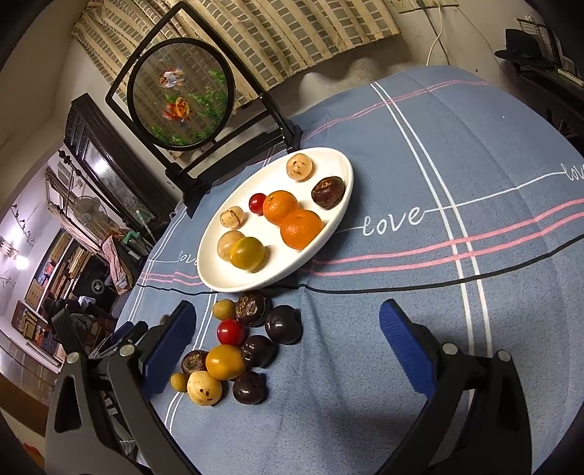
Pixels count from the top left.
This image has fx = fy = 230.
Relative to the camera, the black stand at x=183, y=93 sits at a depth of 0.395 metres.
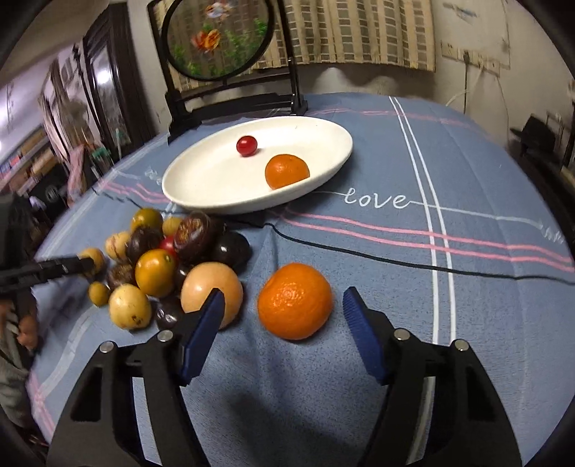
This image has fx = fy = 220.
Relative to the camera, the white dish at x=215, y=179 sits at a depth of 0.286 metres.
